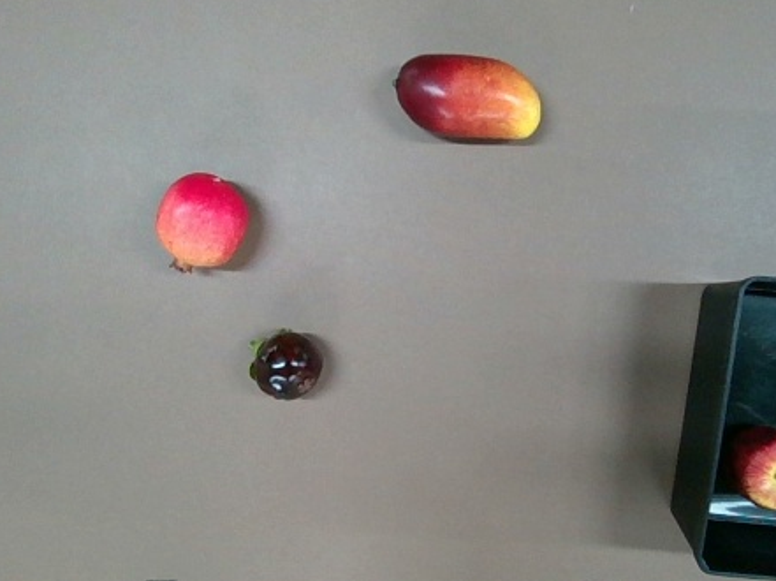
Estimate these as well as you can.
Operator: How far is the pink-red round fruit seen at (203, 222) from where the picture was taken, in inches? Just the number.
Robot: 22.0
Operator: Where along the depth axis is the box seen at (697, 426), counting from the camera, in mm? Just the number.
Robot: 589
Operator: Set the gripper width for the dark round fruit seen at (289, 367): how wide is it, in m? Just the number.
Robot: 0.060
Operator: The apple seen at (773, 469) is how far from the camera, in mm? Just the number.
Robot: 571
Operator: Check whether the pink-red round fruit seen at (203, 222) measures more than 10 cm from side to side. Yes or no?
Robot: No.
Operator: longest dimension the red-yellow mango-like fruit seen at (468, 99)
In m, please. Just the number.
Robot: 0.117
